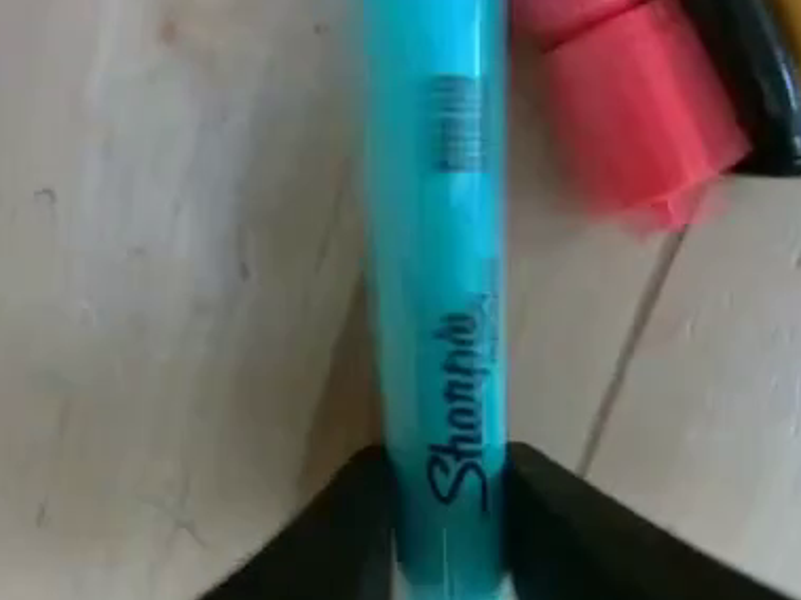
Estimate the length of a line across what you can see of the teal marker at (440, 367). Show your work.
Actual size ≈ 1.5 cm
Endpoints: (381, 368), (504, 366)
Size in the image = sqrt((504 - 381)^2 + (368 - 366)^2) = 123 px
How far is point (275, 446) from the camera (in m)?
0.101
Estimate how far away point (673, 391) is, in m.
0.107
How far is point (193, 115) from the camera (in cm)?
9.0
